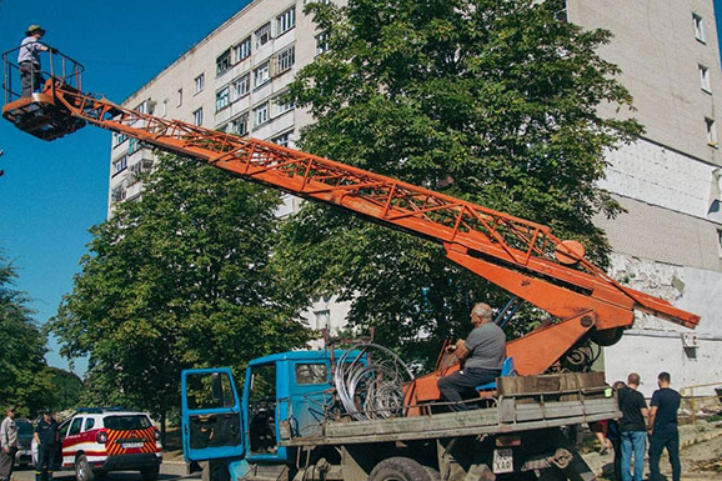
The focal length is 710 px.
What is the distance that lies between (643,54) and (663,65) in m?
1.52

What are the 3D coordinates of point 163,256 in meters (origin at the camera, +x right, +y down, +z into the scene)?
(-6.81, 0.56, 24.08)

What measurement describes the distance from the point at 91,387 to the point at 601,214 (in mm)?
21578

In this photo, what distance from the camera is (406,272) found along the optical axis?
15399 millimetres

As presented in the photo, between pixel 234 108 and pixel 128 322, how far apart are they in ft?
80.7

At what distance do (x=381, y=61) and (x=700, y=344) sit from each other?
2040 centimetres

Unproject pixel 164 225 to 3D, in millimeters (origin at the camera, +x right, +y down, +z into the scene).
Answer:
(-6954, -529, 24759)

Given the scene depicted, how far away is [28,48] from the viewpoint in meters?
12.9

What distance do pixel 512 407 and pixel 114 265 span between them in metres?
20.5

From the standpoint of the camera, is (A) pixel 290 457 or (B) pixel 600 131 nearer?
(A) pixel 290 457

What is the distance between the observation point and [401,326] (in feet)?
54.1

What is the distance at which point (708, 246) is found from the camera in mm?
31539

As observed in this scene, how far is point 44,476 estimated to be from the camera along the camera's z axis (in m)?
16.7

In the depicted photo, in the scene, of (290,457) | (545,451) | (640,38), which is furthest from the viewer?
(640,38)

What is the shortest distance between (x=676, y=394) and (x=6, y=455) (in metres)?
12.7

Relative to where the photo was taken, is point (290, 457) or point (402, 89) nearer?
point (290, 457)

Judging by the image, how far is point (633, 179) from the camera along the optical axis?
2793cm

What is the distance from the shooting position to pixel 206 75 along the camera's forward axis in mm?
48573

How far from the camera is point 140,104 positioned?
57073 millimetres

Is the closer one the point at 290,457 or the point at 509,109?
the point at 290,457

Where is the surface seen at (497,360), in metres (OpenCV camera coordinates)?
(1.57, 1.38, 8.15)

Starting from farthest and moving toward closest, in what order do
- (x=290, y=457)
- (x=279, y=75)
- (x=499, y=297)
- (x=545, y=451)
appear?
(x=279, y=75) → (x=499, y=297) → (x=290, y=457) → (x=545, y=451)

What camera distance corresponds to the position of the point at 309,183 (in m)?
11.1
